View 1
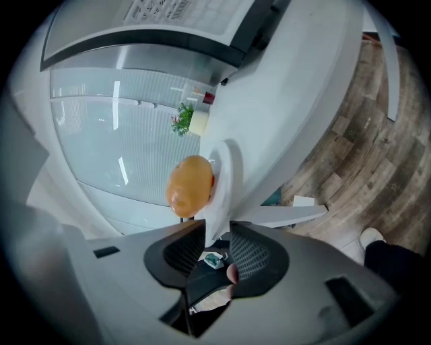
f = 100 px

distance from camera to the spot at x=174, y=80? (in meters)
About 0.411 meters.
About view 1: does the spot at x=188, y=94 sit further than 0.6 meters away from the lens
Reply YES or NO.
NO.
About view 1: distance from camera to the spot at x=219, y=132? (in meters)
About 0.213 meters.
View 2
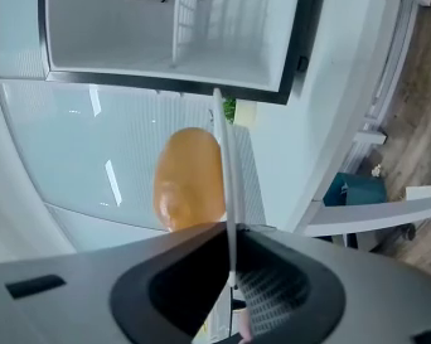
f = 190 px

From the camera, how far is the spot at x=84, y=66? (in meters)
About 0.262 meters.
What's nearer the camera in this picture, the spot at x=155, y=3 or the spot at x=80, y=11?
The spot at x=80, y=11.
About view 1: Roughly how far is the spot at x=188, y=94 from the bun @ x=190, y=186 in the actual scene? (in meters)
About 0.494 meters.
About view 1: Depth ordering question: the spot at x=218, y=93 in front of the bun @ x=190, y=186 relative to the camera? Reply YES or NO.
NO.
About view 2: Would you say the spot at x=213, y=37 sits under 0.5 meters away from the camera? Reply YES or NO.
YES.
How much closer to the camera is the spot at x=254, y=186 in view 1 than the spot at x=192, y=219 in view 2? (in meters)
0.057 meters.
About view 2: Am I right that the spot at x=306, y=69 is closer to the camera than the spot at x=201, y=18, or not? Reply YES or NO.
YES.
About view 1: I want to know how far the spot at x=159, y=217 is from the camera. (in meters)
About 1.329 meters.
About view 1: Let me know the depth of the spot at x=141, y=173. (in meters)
About 0.790 meters.
